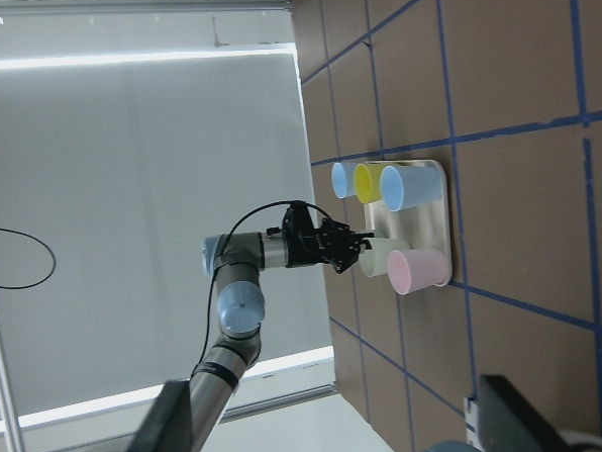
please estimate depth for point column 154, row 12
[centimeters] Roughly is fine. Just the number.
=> 132
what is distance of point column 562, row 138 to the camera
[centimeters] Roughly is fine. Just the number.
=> 55
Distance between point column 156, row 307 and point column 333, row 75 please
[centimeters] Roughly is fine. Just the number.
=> 97
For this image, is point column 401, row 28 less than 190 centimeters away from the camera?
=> Yep.
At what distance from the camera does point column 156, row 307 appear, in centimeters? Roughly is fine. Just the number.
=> 158
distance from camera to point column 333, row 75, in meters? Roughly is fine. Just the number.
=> 1.15
